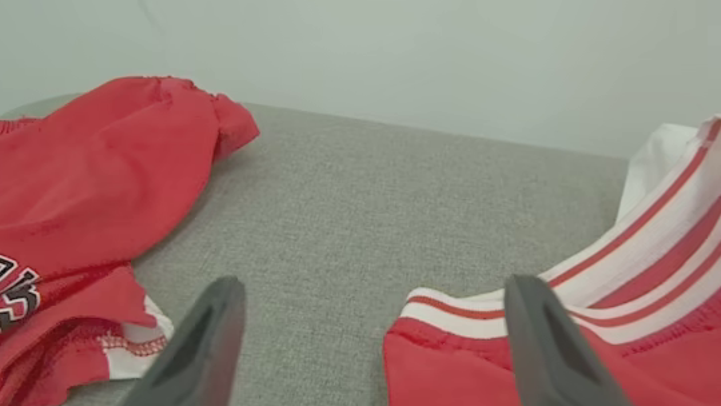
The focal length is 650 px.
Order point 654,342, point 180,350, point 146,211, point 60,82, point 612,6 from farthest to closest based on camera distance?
point 60,82
point 612,6
point 146,211
point 654,342
point 180,350

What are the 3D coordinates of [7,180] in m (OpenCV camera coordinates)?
(-0.175, -0.010, 0.320)

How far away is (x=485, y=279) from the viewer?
0.962ft

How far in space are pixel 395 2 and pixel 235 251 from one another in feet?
1.241

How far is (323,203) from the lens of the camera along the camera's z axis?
0.346m

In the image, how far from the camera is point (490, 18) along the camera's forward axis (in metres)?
0.600

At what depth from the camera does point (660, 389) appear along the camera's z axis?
0.652 ft

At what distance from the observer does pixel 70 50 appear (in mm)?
663

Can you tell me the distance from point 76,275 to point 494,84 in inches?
18.02

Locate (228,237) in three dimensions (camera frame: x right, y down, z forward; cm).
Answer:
(-6.3, 1.7, 31.1)

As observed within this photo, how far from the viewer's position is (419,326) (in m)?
0.237

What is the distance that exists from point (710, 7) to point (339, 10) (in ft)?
1.066

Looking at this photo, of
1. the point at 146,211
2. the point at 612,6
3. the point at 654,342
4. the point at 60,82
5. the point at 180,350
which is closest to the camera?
the point at 180,350

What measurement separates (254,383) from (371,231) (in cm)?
11.6

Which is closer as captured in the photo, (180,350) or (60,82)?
(180,350)

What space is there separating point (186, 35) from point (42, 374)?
18.93 inches

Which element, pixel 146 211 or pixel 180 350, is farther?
pixel 146 211

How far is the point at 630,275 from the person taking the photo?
0.879 feet

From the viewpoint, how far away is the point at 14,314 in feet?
0.761

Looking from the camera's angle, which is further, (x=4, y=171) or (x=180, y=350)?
(x=4, y=171)

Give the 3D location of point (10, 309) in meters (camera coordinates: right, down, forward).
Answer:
(-0.128, 0.039, 0.231)

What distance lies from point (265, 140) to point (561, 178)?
18.9cm

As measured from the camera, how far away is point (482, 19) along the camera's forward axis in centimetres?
60.0
